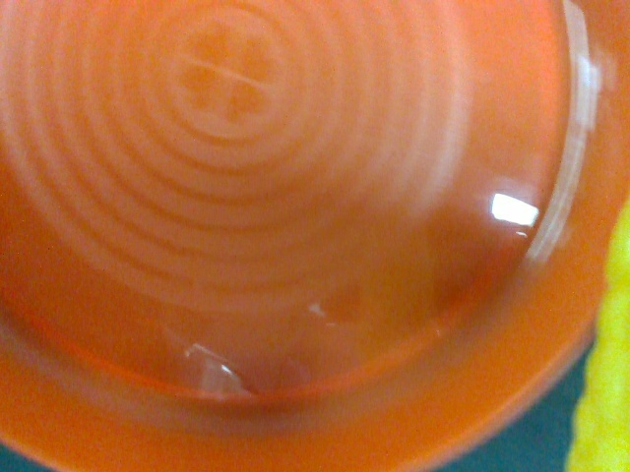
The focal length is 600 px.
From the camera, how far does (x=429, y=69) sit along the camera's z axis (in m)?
0.141

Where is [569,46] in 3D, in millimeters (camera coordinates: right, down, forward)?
(58, -44, 140)

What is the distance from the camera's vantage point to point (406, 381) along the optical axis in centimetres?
13.8

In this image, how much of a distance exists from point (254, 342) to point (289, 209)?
33 mm

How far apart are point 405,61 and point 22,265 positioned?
4.01 inches

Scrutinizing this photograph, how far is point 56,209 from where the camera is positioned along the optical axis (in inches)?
5.59

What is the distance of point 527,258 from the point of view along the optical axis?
13.9cm

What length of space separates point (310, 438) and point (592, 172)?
0.287ft

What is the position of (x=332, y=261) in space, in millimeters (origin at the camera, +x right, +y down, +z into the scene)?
(4, 6, 141)

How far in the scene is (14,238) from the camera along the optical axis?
0.465 feet

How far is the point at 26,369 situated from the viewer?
137 mm

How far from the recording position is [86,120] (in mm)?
142

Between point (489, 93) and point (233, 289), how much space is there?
0.248 feet

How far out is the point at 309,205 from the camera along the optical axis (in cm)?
14.2

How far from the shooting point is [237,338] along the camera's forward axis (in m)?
0.142

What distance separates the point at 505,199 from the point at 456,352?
3.8 cm

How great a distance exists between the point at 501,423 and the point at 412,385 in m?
0.021

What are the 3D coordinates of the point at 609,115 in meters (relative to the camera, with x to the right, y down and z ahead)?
(0.066, -0.028, 0.137)
